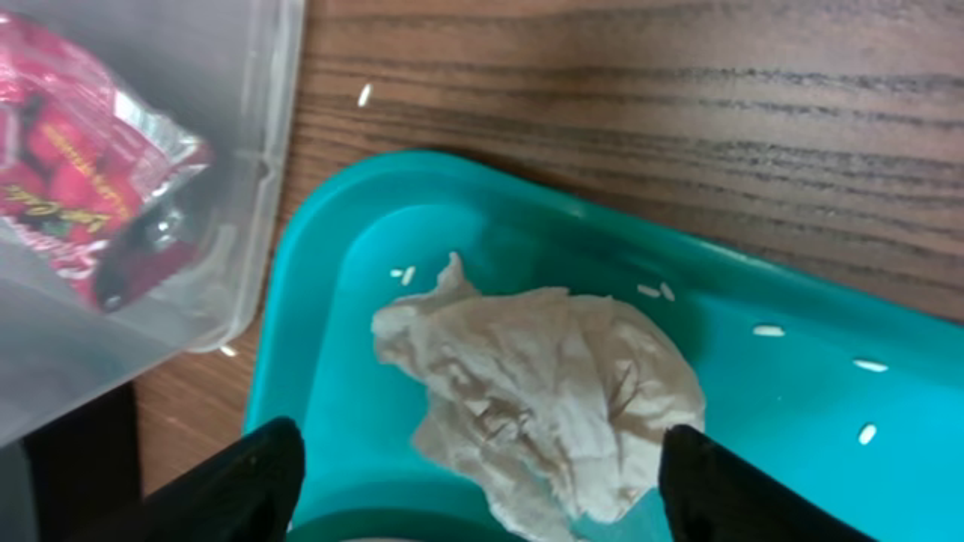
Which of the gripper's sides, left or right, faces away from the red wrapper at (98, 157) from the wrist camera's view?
Right.
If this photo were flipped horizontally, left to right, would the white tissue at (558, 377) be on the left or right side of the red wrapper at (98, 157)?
Left.
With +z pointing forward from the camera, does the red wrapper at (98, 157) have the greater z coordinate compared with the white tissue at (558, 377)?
Yes.
